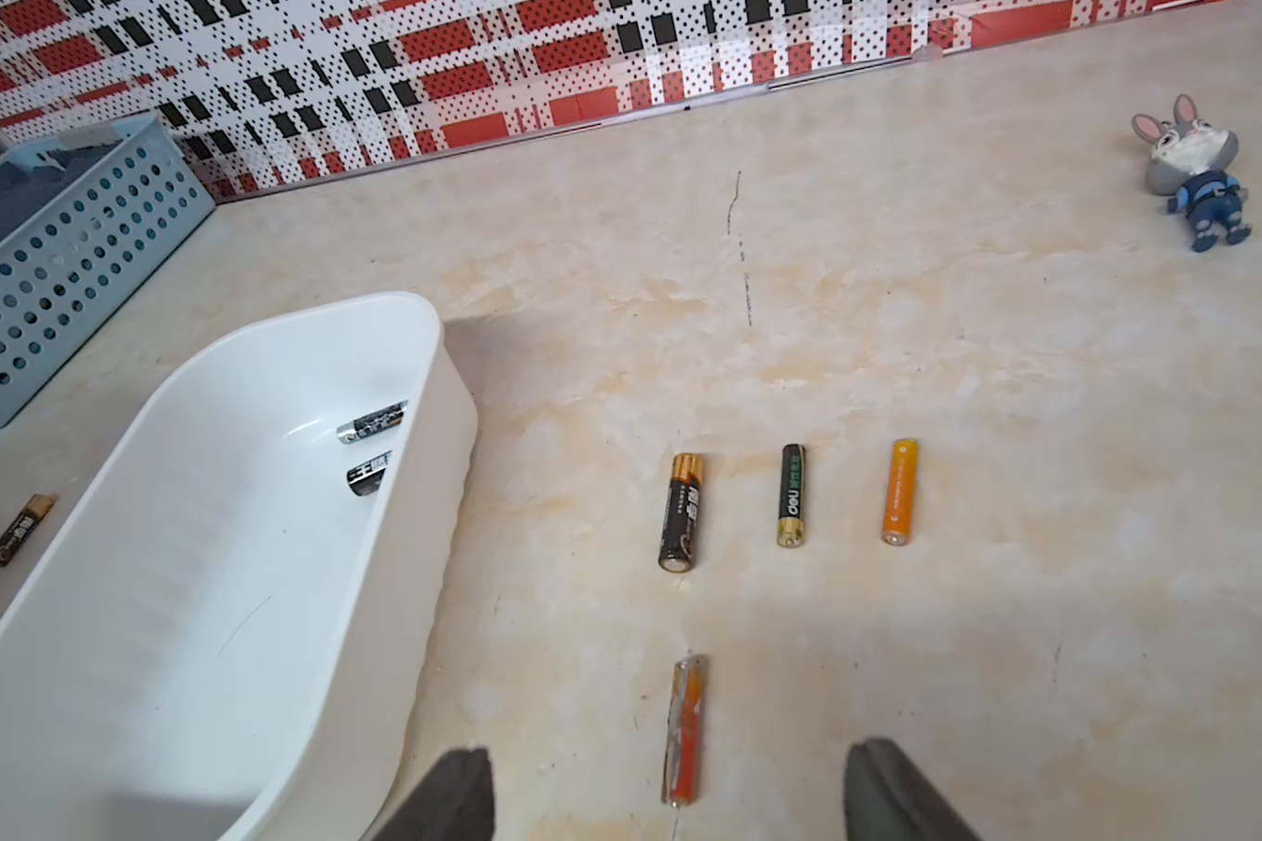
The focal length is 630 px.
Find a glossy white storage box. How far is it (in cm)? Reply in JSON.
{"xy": [166, 738], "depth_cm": 27.6}
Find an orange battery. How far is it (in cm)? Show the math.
Position in the image: (900, 494)
Endpoints: (895, 545), (908, 438)
Apparent size = √((908 - 895)² + (545 - 438)²) = 108 px
Actual size ≈ 4.4 cm
Depth = focal length · actual size / apparent size = 630 · 4.4 / 108 = 25.7 cm
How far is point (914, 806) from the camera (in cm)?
8.3
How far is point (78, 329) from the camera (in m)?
0.519
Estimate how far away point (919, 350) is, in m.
0.305
